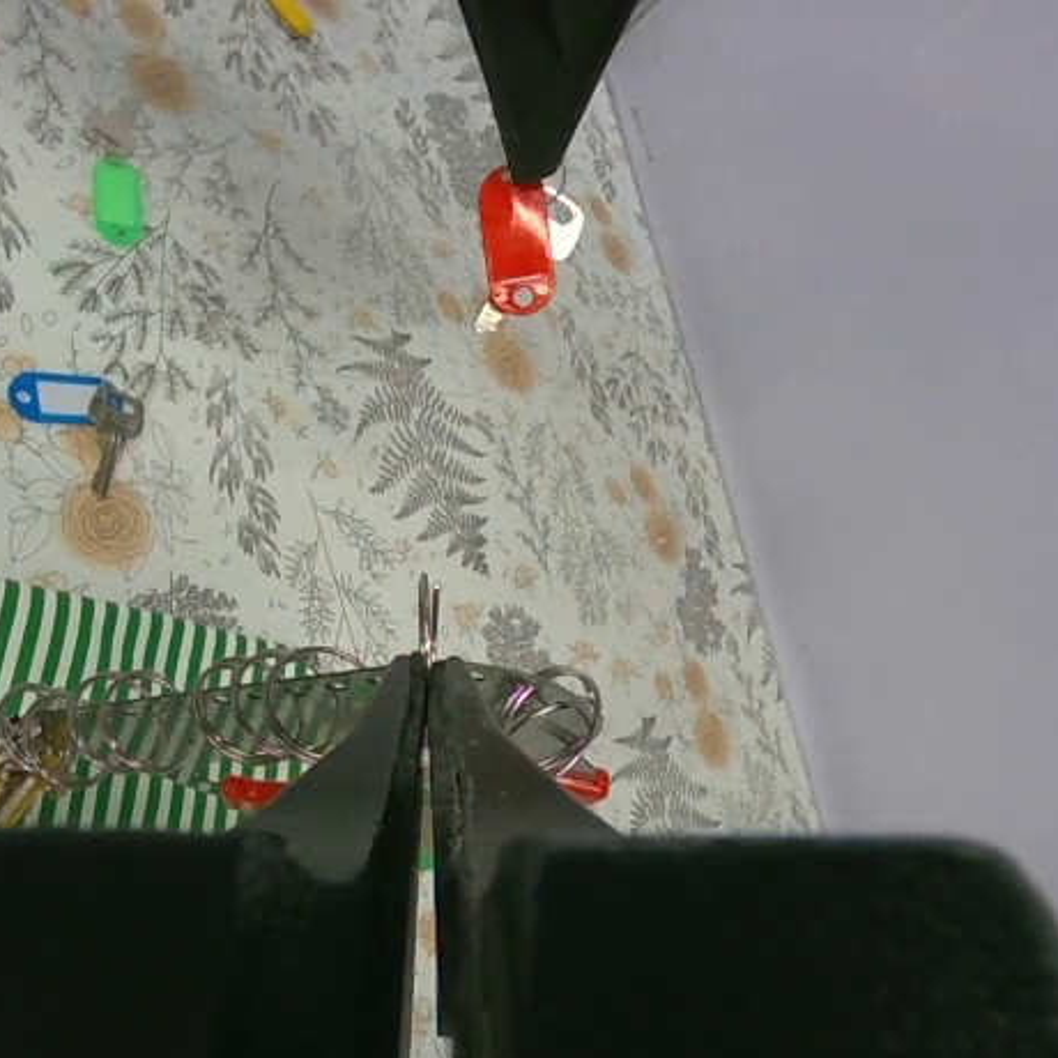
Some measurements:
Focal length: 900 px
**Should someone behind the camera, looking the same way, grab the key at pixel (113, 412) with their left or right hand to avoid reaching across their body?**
Left.

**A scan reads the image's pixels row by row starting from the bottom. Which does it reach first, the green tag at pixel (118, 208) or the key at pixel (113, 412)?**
The key.

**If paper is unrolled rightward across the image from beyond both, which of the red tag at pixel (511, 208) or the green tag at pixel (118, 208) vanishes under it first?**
The green tag.

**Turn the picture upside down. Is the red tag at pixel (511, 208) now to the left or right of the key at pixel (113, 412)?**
Left.

